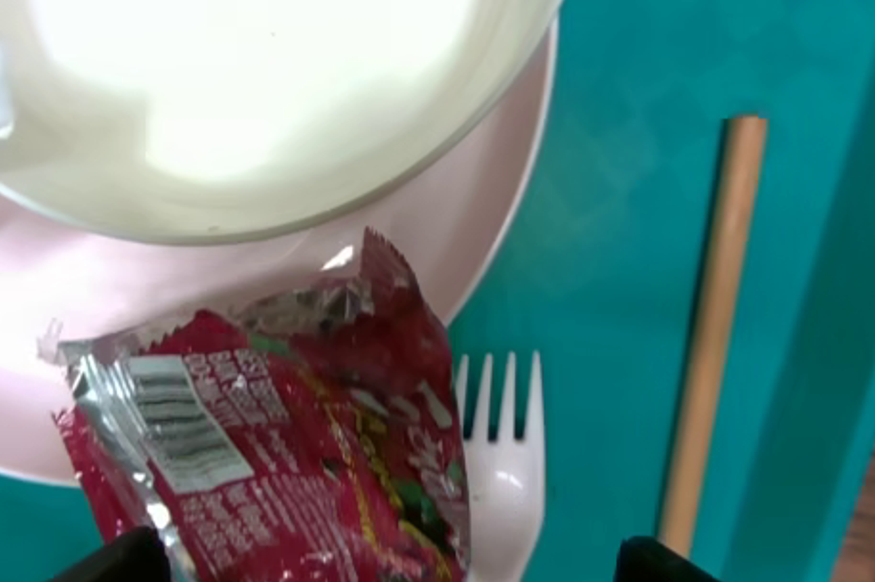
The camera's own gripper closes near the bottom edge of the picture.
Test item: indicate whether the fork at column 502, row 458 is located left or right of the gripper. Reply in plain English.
For alignment with the fork at column 502, row 458, the direction of travel is right.

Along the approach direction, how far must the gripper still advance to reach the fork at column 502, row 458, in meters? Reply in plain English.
The axial distance from the jaws to the fork at column 502, row 458 is 0.048 m.

